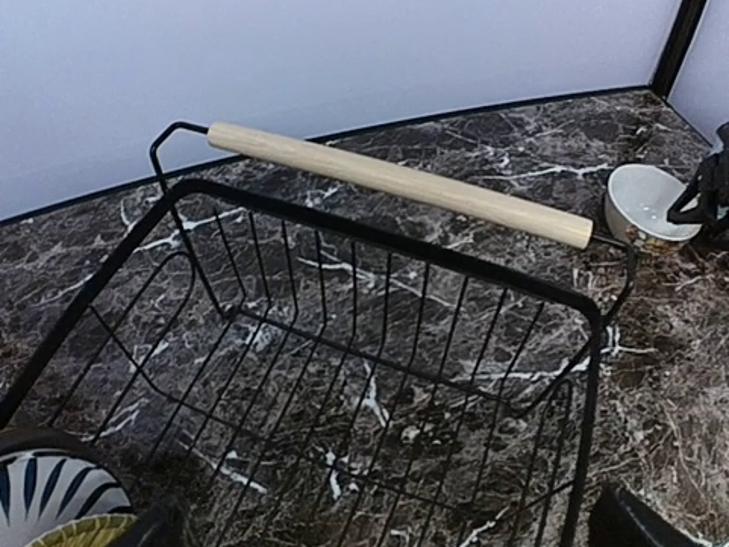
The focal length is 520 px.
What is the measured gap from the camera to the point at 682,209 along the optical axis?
1.498 ft

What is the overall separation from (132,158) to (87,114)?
0.275ft

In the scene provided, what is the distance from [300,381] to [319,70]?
14.29 inches

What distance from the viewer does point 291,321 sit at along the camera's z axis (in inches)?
18.39

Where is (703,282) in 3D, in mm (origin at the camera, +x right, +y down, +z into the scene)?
(382, 15, 501)

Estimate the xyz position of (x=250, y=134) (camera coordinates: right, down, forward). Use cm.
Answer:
(-7.3, -8.8, 31.8)

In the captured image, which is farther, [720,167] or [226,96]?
[226,96]

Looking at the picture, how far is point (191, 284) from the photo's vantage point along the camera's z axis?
1.480ft

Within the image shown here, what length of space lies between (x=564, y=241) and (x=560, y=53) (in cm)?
53.0

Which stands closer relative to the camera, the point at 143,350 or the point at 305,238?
the point at 143,350

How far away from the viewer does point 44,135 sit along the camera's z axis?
509mm

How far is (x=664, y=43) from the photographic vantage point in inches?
28.58

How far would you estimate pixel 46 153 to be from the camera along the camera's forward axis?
1.725 feet

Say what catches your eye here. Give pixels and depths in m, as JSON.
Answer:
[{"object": "dish rack", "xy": [411, 253], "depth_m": 0.331}]

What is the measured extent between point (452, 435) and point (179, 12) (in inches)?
18.99

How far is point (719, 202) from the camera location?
0.391m

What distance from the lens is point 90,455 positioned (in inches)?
10.91

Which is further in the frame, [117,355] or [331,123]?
[331,123]
